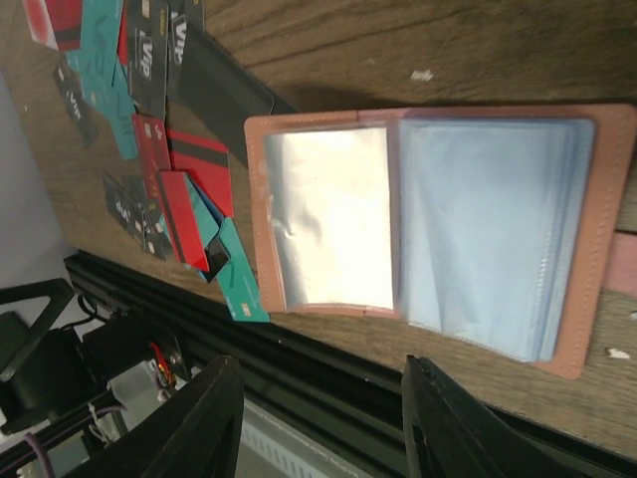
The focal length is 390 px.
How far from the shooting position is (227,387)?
8.4cm

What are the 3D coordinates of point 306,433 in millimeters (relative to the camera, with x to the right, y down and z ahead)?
(-9, 159, 315)

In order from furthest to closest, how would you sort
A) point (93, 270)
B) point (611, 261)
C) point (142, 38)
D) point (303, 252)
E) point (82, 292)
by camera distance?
1. point (82, 292)
2. point (93, 270)
3. point (142, 38)
4. point (303, 252)
5. point (611, 261)

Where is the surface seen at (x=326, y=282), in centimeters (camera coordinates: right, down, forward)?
(0.5, 2.3, 20.3)

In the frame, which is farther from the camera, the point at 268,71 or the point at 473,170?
the point at 268,71

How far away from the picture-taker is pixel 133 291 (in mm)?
486

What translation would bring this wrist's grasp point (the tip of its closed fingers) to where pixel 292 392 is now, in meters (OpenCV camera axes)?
(-0.021, 0.090, 0.217)

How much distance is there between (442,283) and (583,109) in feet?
0.27

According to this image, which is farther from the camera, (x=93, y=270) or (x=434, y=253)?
(x=93, y=270)

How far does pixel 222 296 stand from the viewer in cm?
33.6

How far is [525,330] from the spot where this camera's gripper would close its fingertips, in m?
0.10

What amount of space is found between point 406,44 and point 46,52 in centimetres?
42.8

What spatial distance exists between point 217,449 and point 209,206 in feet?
0.78

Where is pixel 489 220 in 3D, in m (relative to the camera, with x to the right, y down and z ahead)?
(0.066, -0.007, 0.148)

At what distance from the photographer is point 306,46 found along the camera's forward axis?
191 mm

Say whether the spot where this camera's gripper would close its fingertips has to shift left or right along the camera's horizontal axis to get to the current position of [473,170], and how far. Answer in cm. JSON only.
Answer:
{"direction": "right", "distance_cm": 5.7}

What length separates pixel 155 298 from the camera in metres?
0.45

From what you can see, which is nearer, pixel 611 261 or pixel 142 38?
pixel 611 261

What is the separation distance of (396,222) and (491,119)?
0.06 metres

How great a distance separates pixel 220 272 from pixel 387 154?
0.650 feet

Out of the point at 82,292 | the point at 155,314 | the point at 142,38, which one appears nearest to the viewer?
the point at 142,38

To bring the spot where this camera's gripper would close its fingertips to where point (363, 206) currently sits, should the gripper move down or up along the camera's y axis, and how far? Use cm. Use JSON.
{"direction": "up", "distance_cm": 4.9}

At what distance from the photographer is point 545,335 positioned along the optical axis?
5.94 inches

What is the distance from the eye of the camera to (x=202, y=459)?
0.237 feet

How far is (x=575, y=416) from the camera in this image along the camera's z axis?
0.540 ft

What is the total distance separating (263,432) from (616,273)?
327 mm

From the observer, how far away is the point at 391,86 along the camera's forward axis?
6.64 inches
